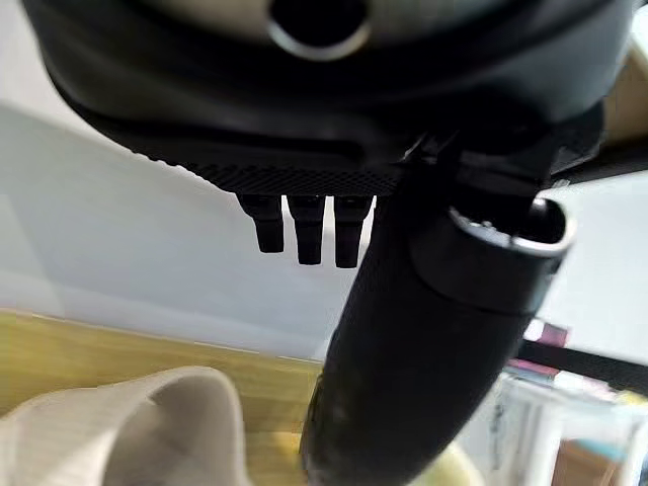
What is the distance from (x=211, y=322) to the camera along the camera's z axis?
335mm

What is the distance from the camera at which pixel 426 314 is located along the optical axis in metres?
0.070

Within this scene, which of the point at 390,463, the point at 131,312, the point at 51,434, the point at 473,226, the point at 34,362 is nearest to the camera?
the point at 473,226

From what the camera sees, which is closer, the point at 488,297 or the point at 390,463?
the point at 488,297

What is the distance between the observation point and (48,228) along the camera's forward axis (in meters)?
0.277

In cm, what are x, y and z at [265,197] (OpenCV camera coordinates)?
(-2.6, -2.0, 11.0)

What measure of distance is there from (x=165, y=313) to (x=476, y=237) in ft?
1.093

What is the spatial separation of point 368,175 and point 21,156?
1.165 feet

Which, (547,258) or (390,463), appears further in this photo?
(390,463)

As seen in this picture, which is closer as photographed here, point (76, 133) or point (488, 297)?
point (488, 297)

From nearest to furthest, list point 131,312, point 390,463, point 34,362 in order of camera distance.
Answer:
point 390,463, point 34,362, point 131,312

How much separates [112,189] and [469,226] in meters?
0.346

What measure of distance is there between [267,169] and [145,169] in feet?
0.987

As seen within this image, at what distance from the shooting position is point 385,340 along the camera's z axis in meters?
0.077

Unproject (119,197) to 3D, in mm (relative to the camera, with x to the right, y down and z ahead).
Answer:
(-214, -55, 302)

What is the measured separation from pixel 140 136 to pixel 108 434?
21.0 cm

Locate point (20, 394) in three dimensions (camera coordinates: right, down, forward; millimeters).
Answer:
(-245, 108, 232)

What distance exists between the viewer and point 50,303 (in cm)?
27.6

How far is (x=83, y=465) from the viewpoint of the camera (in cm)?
12.2

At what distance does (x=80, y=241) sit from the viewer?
0.288 m

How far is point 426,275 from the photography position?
6.8cm

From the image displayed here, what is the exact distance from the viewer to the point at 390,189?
0.248ft

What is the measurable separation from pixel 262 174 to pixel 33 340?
285mm
